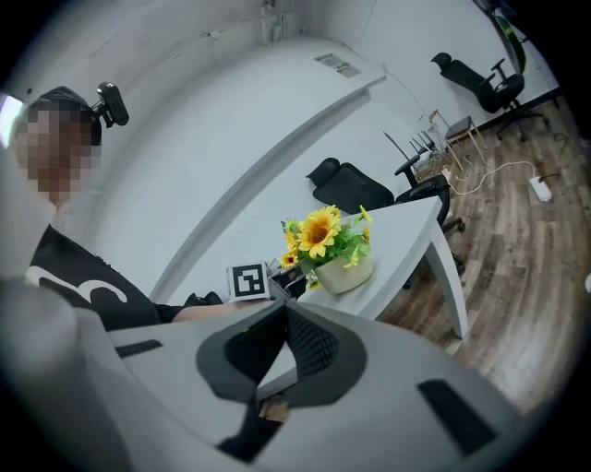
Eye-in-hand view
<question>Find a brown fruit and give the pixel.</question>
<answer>Brown fruit not found.</answer>
